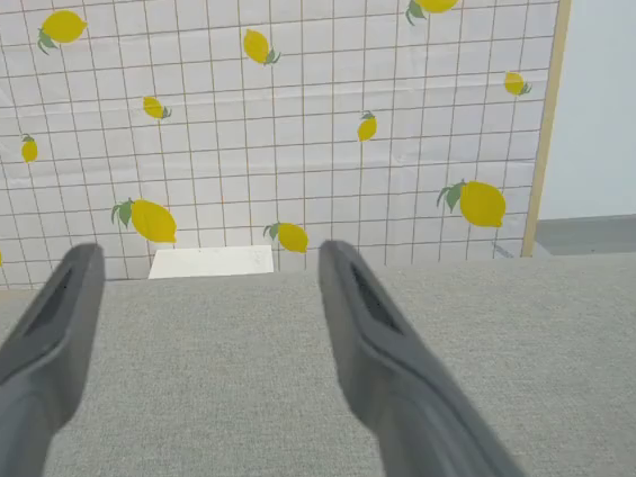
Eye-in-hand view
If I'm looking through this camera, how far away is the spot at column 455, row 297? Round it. About 45 centimetres.
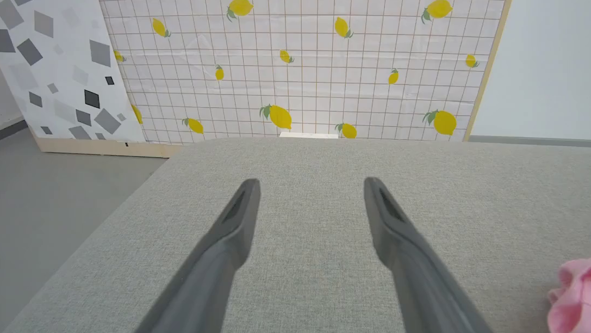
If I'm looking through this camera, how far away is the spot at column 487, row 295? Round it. About 20 centimetres.
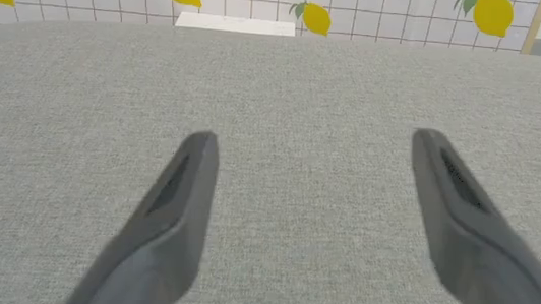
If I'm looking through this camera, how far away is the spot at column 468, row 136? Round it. About 31 centimetres.
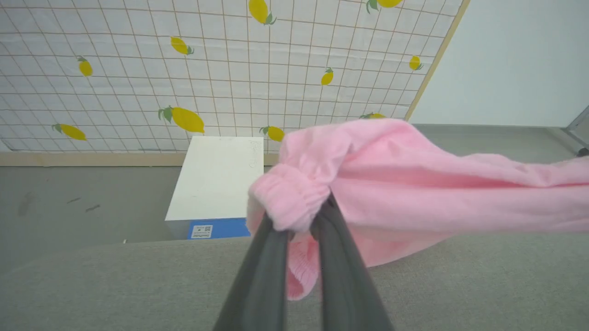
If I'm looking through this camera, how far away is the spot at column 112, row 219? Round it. About 60 centimetres.
